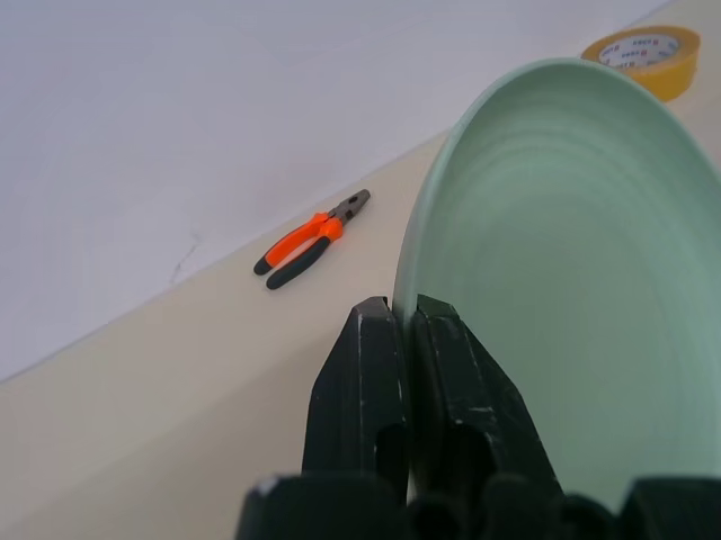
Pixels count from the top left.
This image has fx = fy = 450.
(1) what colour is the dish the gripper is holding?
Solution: pale green
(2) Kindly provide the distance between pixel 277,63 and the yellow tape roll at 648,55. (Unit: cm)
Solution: 36.8 centimeters
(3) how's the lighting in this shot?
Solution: dim and soft, a bit low contrast
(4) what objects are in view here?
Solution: A plate or shallow dish held in a black gripper, a pair of pliers and a roll of tape on a pale surface.
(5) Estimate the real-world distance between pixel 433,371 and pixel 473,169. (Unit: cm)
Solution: 8.2 centimeters
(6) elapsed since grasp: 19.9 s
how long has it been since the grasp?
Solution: It has been 19.9 s since the grasp.
